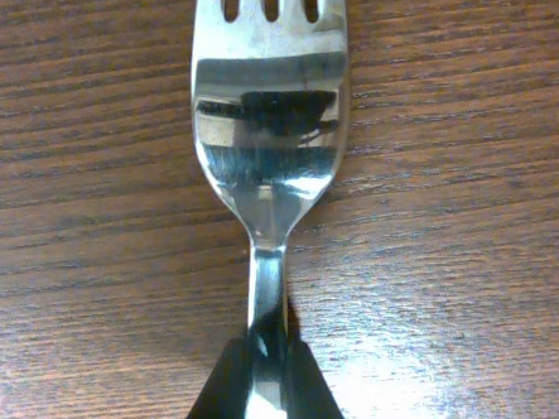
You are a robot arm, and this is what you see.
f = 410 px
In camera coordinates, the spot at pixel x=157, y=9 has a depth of 7.9 cm.
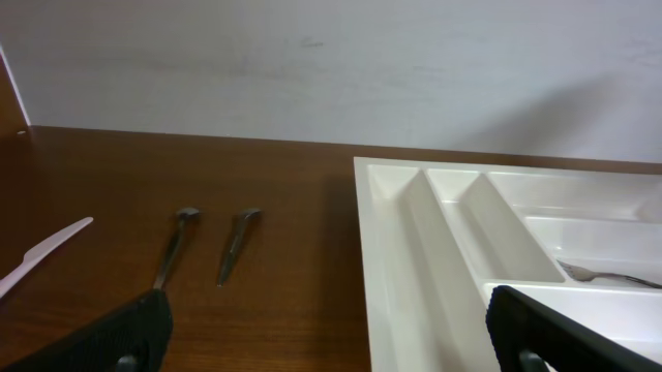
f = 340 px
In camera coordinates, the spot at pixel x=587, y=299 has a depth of 27.2 cm.
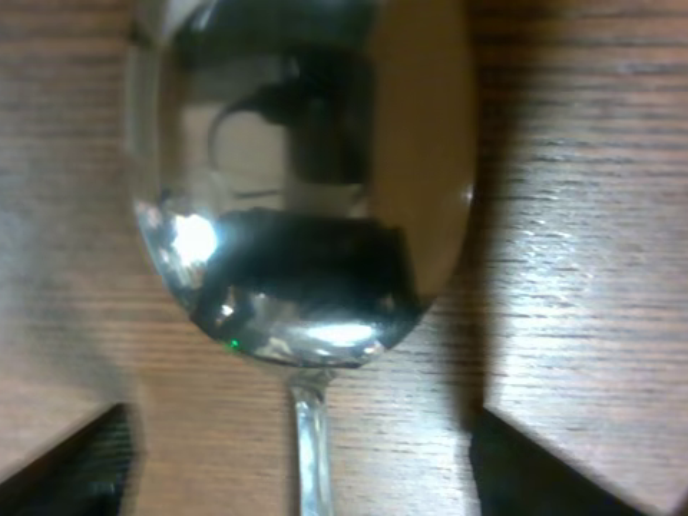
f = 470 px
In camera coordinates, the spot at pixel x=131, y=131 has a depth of 5.9 cm.
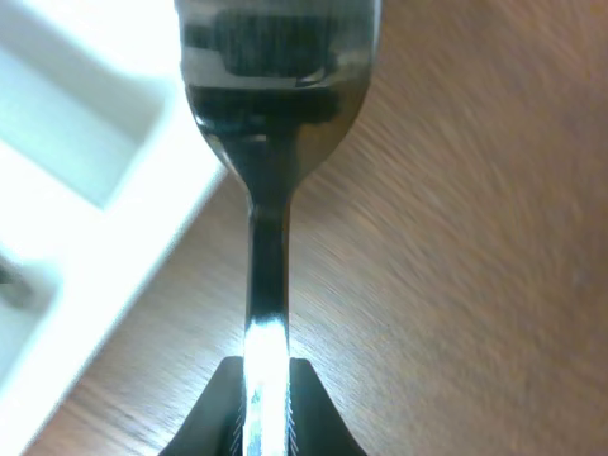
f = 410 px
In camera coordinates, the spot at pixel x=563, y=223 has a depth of 18.3 cm.
